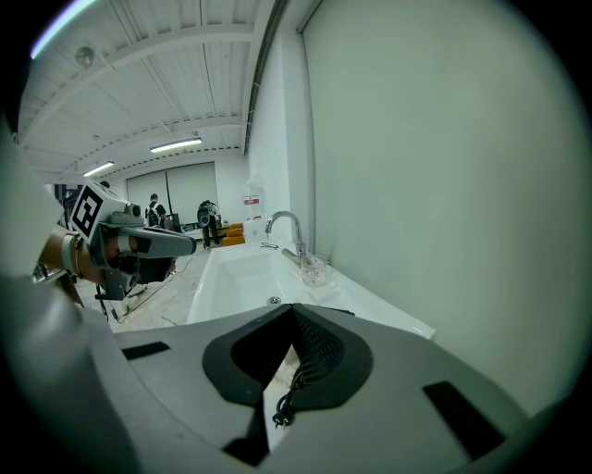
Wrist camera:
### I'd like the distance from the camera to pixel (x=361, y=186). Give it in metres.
0.486

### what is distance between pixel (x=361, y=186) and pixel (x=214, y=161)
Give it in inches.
203.6

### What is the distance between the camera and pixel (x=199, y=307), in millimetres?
343

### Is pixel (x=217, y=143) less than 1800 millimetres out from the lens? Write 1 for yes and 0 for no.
0

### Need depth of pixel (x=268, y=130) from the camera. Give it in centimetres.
107.0

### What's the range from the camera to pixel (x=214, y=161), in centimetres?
396.9

